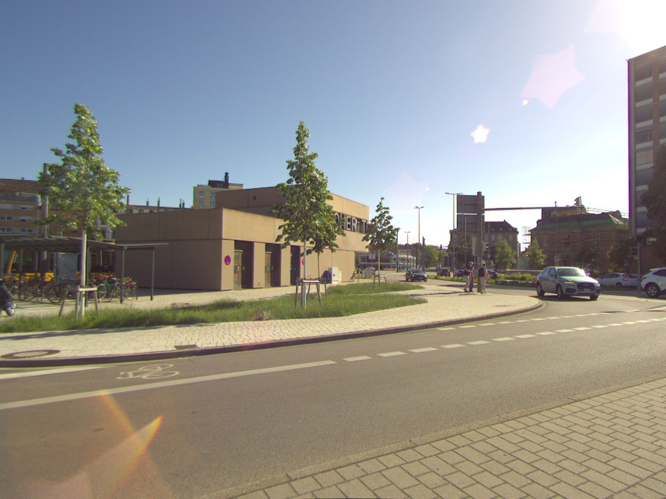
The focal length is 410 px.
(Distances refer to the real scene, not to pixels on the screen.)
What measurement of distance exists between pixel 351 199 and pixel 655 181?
33.9m

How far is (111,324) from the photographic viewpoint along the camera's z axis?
10.7m

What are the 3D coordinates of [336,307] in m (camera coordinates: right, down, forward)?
(0.11, 1.70, 12.52)

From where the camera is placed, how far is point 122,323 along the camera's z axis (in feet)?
35.2

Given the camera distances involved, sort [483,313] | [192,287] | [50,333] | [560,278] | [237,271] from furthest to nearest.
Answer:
1. [237,271]
2. [192,287]
3. [560,278]
4. [483,313]
5. [50,333]

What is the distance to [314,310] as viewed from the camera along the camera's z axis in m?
12.2

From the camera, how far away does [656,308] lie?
13.1 meters

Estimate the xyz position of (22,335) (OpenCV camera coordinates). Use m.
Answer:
(-6.46, 1.73, 8.84)

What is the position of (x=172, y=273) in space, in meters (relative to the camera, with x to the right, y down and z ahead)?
(-9.64, 1.40, 25.05)

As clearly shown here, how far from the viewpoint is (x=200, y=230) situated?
79.3ft

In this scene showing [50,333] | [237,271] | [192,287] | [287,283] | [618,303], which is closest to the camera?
[50,333]

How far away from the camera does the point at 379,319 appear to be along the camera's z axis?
10.2 metres

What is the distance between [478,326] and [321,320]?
3802 millimetres

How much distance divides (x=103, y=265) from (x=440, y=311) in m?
27.7

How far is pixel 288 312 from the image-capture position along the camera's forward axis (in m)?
11.9

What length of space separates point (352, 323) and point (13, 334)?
23.8 feet

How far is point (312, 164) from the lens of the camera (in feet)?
44.7

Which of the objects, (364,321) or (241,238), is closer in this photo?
(364,321)

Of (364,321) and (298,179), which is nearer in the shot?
(364,321)

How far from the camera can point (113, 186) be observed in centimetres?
1180

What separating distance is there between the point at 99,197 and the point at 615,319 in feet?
47.2

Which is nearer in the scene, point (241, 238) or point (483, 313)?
point (483, 313)

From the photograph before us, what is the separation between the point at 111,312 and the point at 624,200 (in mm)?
84613
